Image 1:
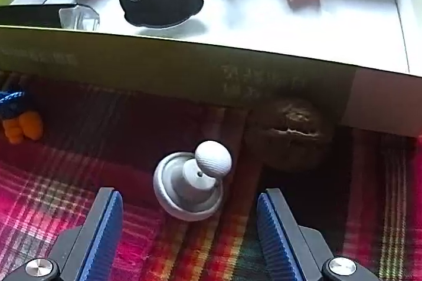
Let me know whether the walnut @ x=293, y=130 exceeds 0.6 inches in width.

Yes.

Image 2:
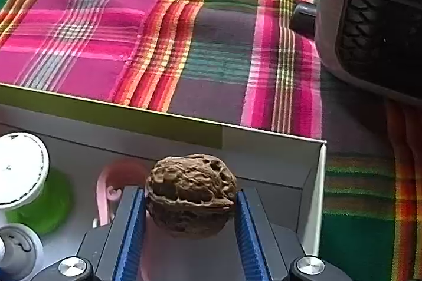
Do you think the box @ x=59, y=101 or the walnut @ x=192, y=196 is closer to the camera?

Closer: the walnut

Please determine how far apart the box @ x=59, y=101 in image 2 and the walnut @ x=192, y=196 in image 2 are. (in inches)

2.9 inches or so.

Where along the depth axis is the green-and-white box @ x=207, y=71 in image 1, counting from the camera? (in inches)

Depth: 5.7 inches.

